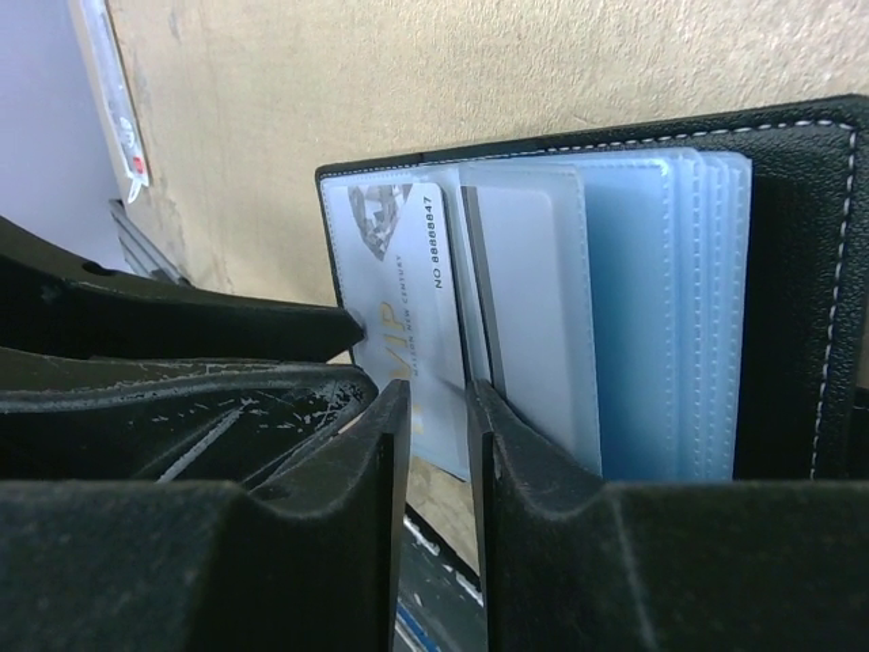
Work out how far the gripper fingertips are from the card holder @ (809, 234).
9.6 centimetres, roughly.

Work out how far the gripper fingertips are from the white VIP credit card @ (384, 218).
5.1 centimetres, roughly.

